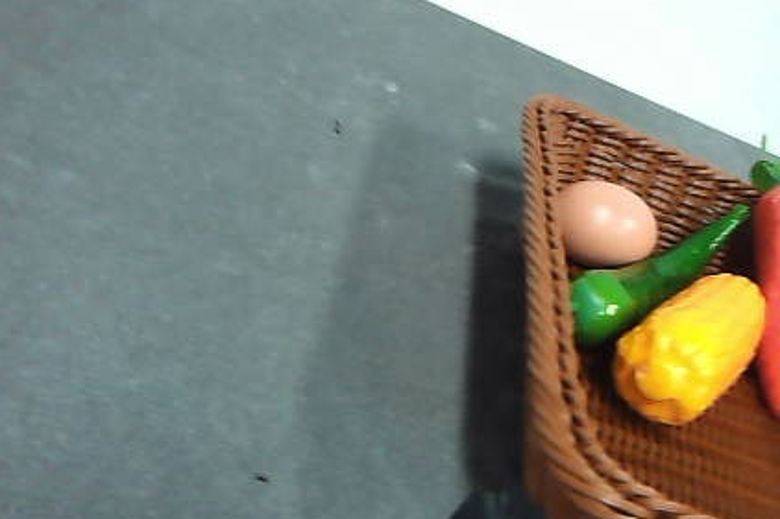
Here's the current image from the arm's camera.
To spot the orange-yellow corn near the end of an edge-to-edge sweep of the photo, should the sweep begin at the left or right edge? Format: JSON
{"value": "left"}
If the image centre were the origin and the x-axis pointed right, would the orange-yellow corn's x value be positive or negative? Format: JSON
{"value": "positive"}
Fill the blank with right or left so the sentence is incorrect for the camera view: 'The gripper is not to the ___ of the green pepper seen at x=642, y=283.'
Format: JSON
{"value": "left"}
